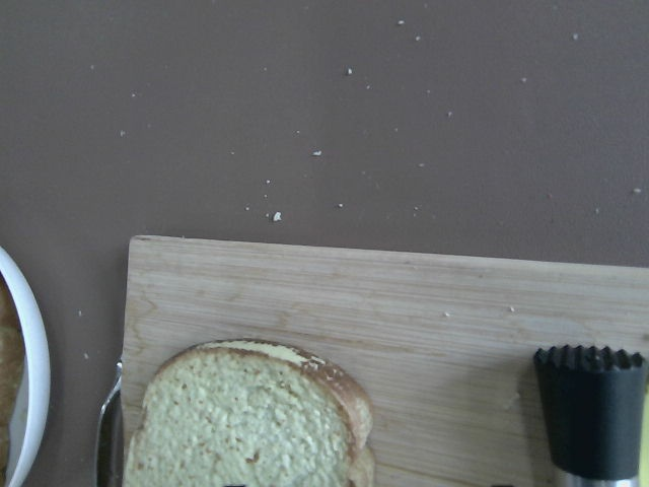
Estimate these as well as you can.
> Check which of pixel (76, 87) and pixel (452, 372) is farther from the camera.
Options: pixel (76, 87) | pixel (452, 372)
pixel (76, 87)
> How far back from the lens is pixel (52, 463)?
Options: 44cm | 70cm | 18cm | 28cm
28cm
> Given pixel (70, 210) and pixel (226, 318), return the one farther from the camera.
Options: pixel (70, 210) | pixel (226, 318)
pixel (70, 210)
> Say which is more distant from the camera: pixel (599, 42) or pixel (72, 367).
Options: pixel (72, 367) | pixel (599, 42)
pixel (72, 367)
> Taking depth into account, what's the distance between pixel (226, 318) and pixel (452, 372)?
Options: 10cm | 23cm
10cm
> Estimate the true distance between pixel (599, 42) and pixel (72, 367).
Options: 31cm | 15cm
31cm
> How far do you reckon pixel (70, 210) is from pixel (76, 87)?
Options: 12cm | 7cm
7cm
